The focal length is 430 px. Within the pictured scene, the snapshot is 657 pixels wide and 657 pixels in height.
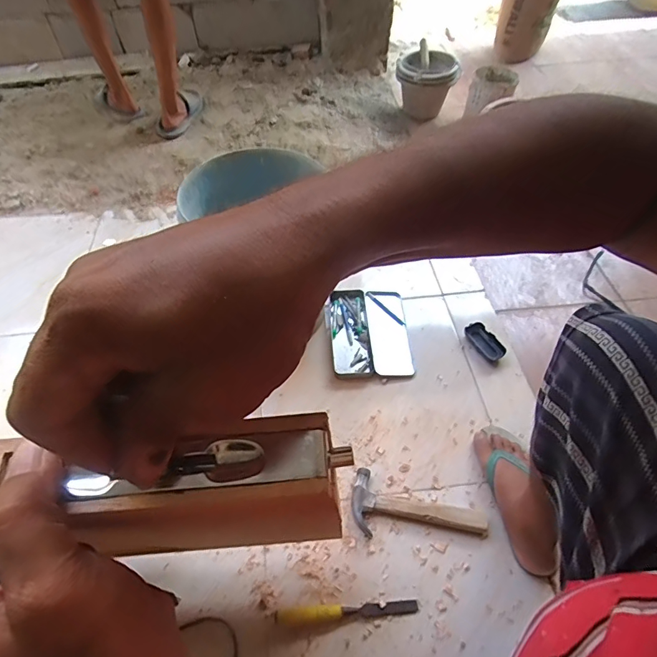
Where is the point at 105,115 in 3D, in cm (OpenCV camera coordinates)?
(-89.6, -85.4, 171.2)

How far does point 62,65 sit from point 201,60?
2.058 ft

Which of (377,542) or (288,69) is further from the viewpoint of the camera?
(288,69)

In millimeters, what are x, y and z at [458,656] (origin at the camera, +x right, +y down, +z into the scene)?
(210, 529, 689)

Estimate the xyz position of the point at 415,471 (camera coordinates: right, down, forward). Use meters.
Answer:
(0.176, 0.289, 0.863)

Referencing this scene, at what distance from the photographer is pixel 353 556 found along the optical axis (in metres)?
0.777

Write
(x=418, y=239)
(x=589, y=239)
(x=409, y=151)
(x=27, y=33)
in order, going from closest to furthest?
(x=409, y=151) < (x=418, y=239) < (x=589, y=239) < (x=27, y=33)

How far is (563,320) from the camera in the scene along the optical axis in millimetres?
1179

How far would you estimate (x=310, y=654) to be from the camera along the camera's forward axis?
684mm

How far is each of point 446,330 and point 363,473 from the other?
1.467 ft

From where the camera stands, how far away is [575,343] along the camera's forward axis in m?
0.482

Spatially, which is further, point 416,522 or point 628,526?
point 416,522

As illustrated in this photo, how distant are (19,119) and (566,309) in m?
2.095

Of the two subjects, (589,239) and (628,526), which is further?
(628,526)

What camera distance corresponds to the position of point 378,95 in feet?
6.690

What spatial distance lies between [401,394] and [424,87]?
4.659 ft

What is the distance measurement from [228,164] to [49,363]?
88.6cm

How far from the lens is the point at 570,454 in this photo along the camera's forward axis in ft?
1.558

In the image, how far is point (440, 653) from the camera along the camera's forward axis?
2.258ft

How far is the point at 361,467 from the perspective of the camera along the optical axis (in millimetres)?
862

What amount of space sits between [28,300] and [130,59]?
145.9 centimetres

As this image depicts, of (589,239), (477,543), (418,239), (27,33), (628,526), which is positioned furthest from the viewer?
(27,33)

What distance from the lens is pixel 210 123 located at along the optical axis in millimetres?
1706
